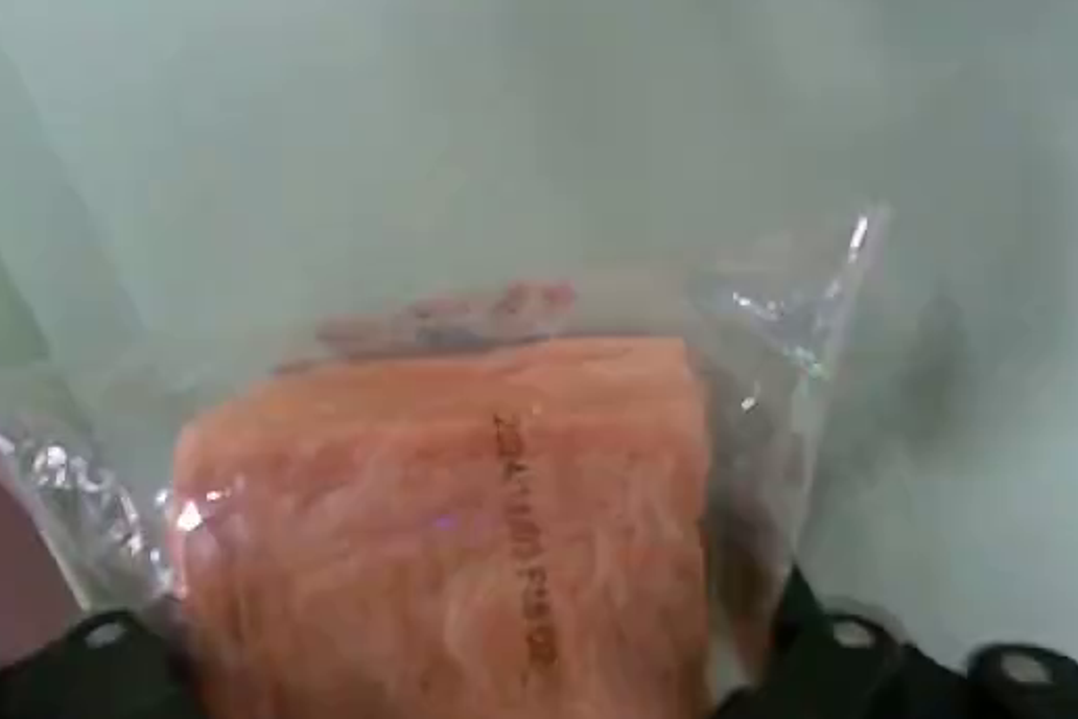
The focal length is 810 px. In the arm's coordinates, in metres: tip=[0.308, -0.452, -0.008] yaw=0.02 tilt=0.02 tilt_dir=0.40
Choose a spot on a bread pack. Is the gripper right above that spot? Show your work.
Bread pack: pixel (456, 529)
Spot straight below the gripper: (510, 521)
Error right in the picture ≈ -0.004 m
Error up in the picture ≈ 0.023 m
Picture right, in the arm's axes = (cos(yaw), sin(yaw)) = (cos(0.02), sin(0.02)) = (1.000, 0.020)
Picture up, in the arm's axes = (-sin(yaw), cos(yaw)) = (-0.020, 1.000)
Move = error right × picture right + error up × picture up = -0.004 × (1.000, 0.020) + 0.023 × (-0.020, 1.000) = (-0.004, 0.023) m
Goal = tip + move = (0.308, -0.452) + (-0.004, 0.023) = (0.304, -0.429) m
Length of the move = √((-0.004)² + 0.023²) = 0.023 m
Lined up (within 0.02 m)? 0.023 ≥ 0.02, so no
